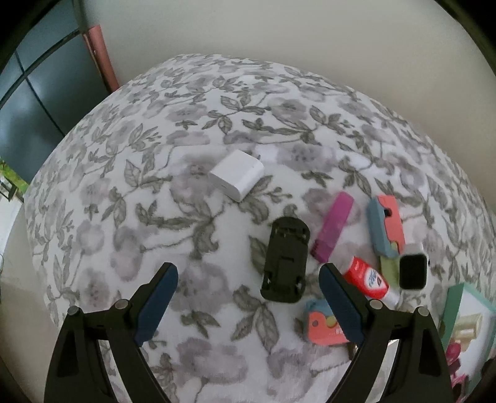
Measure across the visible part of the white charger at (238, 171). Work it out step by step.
Actual span: about 4.7 cm
Endpoints: (222, 190), (252, 156)
Apparent span = sqrt((252 - 222)^2 + (190 - 156)^2) = 45 px
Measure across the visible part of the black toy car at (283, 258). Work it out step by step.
Actual span: about 3.4 cm
Endpoints: (265, 256), (306, 262)
Apparent span = sqrt((306 - 265)^2 + (262 - 256)^2) = 41 px
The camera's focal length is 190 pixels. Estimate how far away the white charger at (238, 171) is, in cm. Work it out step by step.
Depth = focal length * actual span / apparent span = 190 * 4.7 / 45 = 19.8 cm
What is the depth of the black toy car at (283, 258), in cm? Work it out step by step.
Depth = focal length * actual span / apparent span = 190 * 3.4 / 41 = 15.8 cm
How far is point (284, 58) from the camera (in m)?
0.357
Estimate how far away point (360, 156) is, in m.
0.202
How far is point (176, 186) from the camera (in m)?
0.208
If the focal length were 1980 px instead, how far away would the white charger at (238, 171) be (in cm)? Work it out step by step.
Depth = focal length * actual span / apparent span = 1980 * 4.7 / 45 = 206.8 cm
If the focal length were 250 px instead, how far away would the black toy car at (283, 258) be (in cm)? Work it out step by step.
Depth = focal length * actual span / apparent span = 250 * 3.4 / 41 = 20.7 cm
